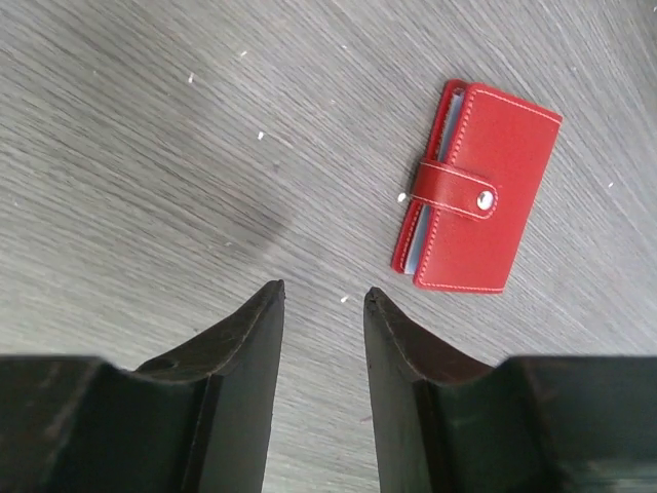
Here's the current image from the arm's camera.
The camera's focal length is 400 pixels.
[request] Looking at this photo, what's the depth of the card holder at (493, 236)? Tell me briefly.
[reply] The card holder at (493, 236) sits 220 millimetres from the camera.
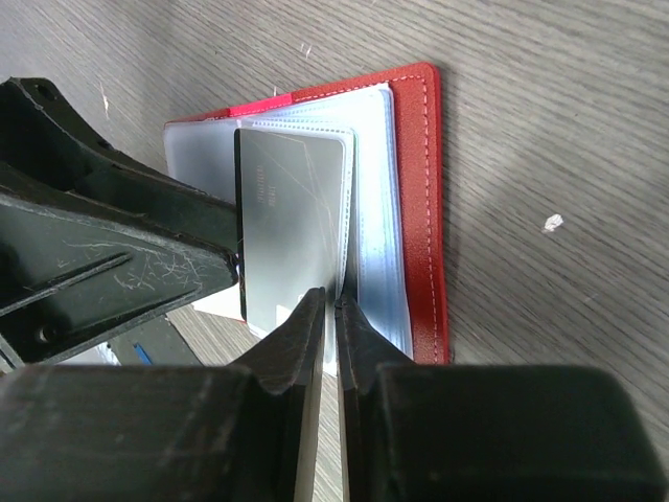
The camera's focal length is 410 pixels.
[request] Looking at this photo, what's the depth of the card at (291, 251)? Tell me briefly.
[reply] The card at (291, 251) sits 157 millimetres from the camera.
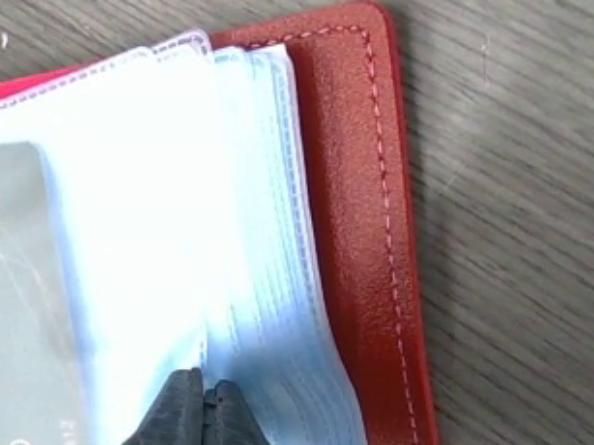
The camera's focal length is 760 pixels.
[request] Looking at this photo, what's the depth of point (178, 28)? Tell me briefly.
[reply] Point (178, 28) sits 143 millimetres from the camera.
